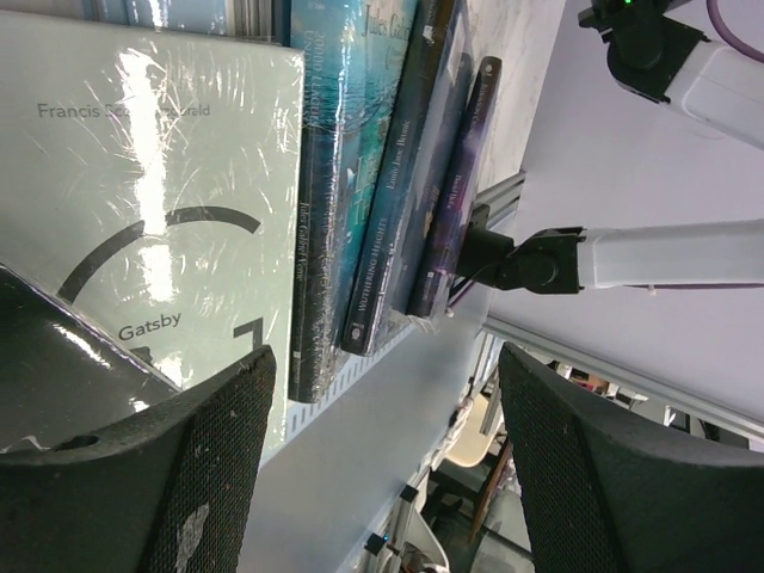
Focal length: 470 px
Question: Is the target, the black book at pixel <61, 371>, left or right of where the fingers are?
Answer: left

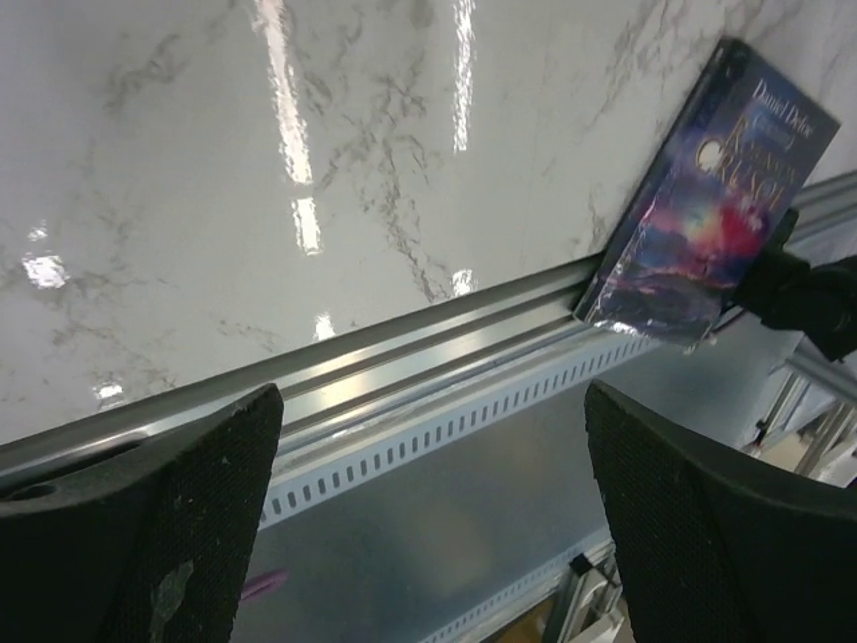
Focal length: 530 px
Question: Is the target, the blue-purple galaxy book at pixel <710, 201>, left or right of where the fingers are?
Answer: right

